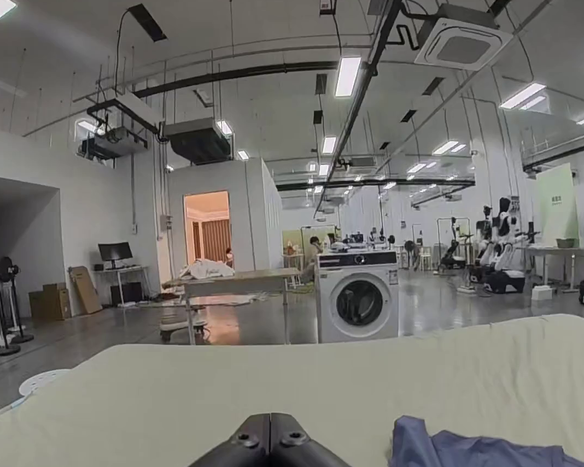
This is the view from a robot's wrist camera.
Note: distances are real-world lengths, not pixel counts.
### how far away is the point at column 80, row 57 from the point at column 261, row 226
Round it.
Approx. 5.5 metres

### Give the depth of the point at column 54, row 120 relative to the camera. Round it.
Approx. 6.3 metres

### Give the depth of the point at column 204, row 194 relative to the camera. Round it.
Approx. 7.1 metres

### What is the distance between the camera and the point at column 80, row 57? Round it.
Approx. 4.7 metres

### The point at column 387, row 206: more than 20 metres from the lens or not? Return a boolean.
False

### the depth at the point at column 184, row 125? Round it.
Approx. 5.6 metres

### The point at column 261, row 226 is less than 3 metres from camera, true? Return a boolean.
False

